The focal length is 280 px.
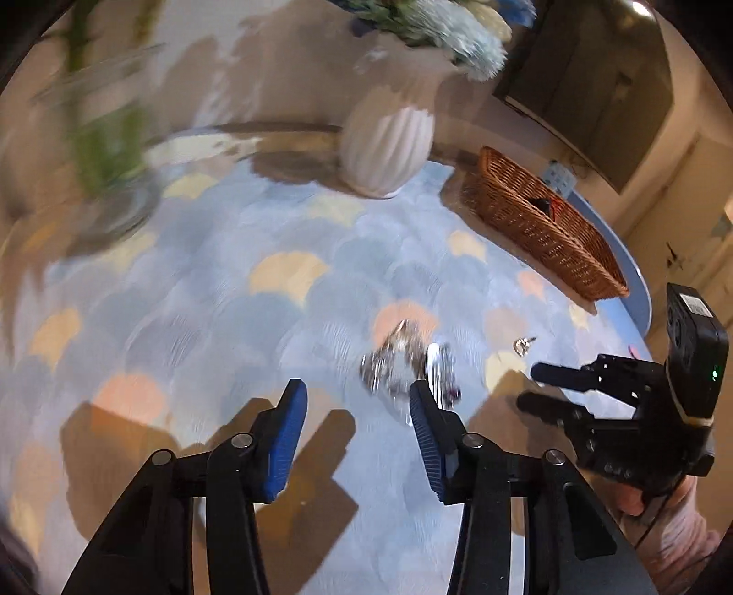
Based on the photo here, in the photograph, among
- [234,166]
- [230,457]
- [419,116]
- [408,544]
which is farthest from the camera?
[234,166]

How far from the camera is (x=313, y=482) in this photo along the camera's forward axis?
0.427ft

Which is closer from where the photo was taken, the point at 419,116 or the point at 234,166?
the point at 419,116

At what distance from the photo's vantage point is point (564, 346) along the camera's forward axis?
24.9cm

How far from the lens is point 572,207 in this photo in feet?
1.23

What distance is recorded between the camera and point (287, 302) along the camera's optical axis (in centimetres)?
18.7

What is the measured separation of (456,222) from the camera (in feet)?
1.01

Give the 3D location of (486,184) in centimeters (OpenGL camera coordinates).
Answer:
(14.8, 15.1, -28.4)

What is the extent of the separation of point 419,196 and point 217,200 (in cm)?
22.6

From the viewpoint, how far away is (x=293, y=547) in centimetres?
10.5

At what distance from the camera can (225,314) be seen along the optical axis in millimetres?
168

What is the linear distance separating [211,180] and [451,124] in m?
0.38

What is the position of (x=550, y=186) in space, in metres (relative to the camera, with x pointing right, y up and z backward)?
(0.368, 0.247, -0.418)

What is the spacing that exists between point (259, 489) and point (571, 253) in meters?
0.39

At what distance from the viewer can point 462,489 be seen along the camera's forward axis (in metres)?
0.06

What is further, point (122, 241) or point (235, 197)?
point (235, 197)

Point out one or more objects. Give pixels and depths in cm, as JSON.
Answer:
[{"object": "cloth", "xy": [229, 321], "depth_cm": 16.7}, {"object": "glint", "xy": [524, 344], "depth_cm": 23.1}]

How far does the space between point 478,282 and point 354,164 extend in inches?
6.60
